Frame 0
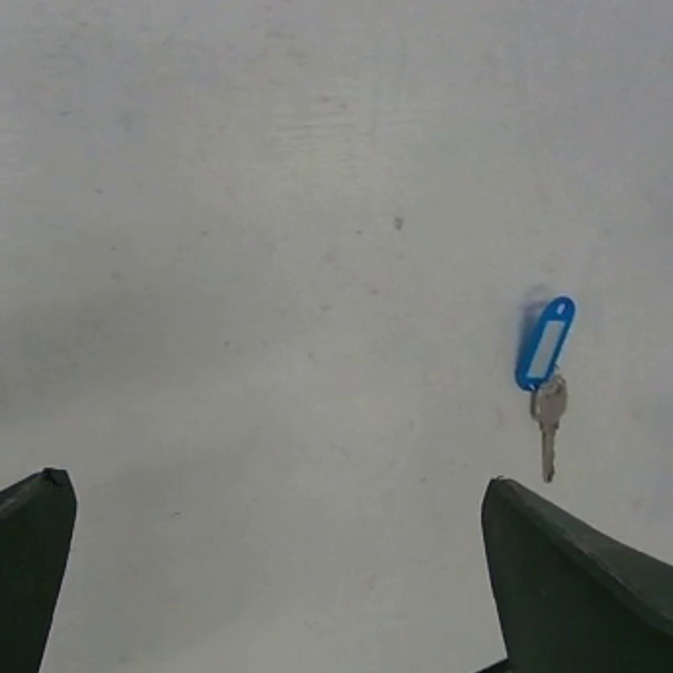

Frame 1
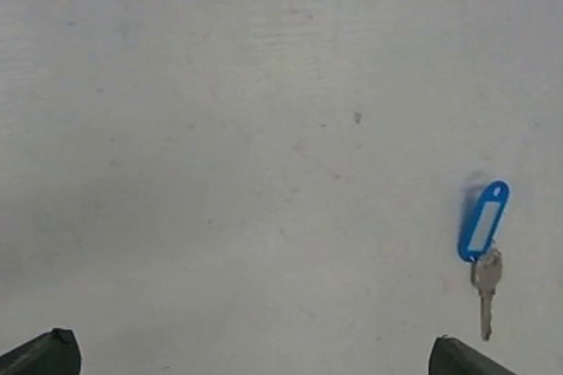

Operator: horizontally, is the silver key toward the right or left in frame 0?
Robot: Right.
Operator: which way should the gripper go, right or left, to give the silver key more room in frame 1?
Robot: Left.
